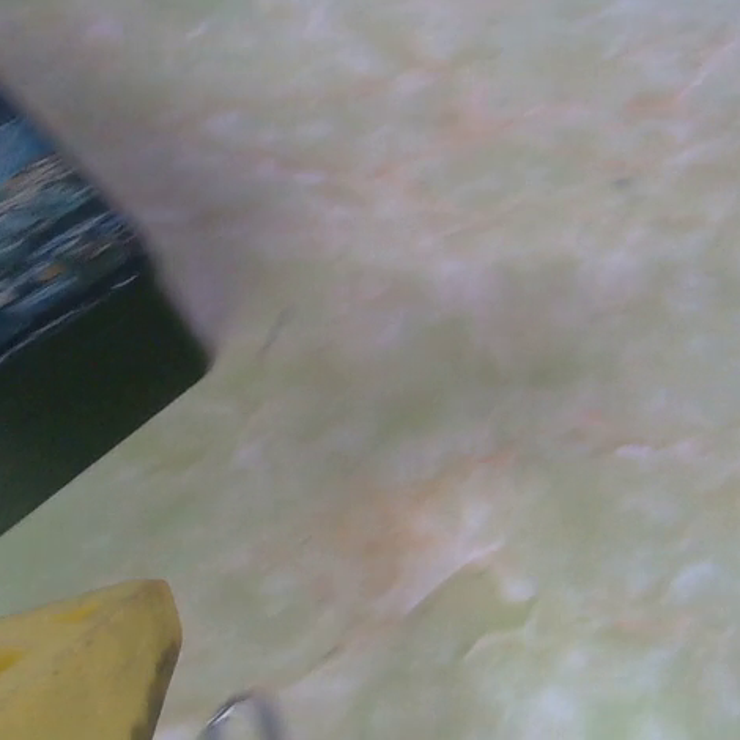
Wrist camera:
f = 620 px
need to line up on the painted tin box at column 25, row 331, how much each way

Left: 12.3 cm and up: 0.8 cm

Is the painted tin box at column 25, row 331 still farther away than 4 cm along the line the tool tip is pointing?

Yes

